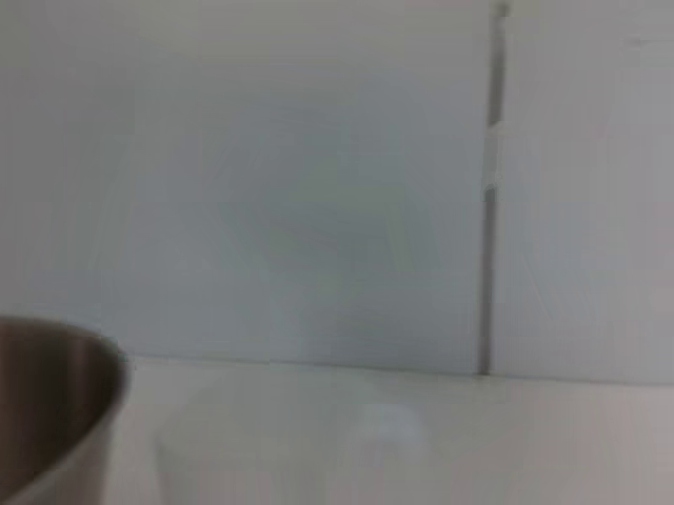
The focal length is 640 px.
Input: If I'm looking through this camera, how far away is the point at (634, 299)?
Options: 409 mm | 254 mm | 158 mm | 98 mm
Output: 409 mm
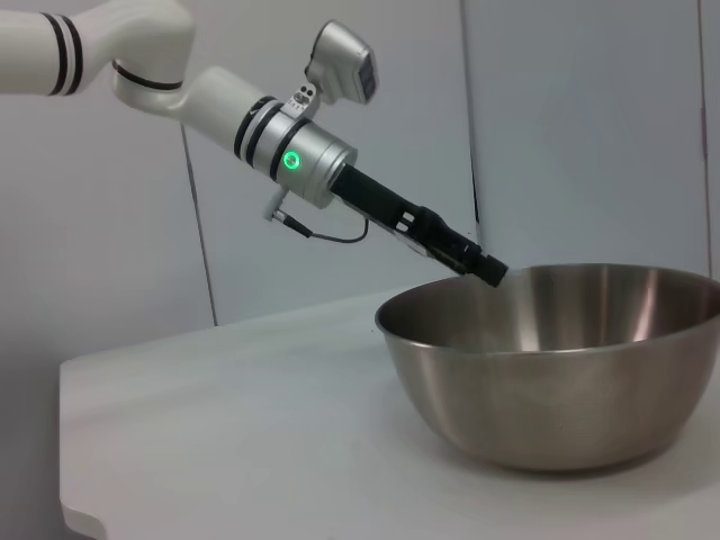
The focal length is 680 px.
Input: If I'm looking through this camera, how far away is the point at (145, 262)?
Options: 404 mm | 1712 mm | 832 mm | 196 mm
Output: 832 mm
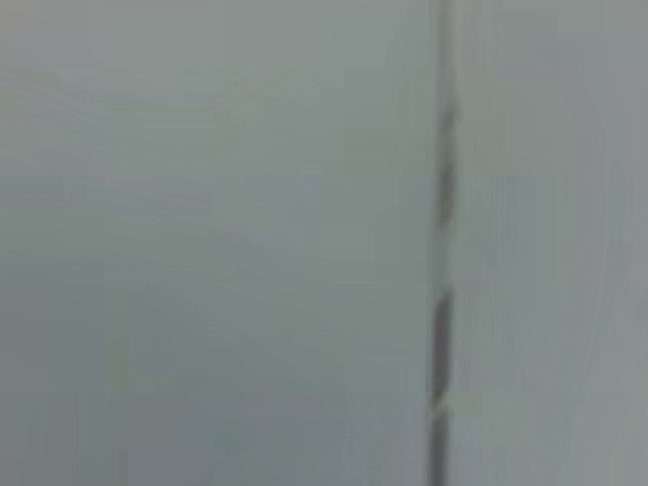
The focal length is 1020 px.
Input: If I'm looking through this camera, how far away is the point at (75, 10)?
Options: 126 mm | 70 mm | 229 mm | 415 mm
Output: 415 mm
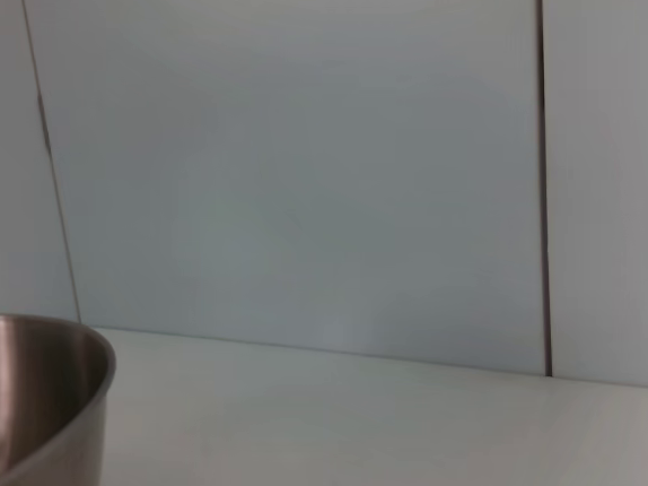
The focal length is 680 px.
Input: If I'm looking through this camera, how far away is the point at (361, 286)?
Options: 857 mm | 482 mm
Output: 482 mm
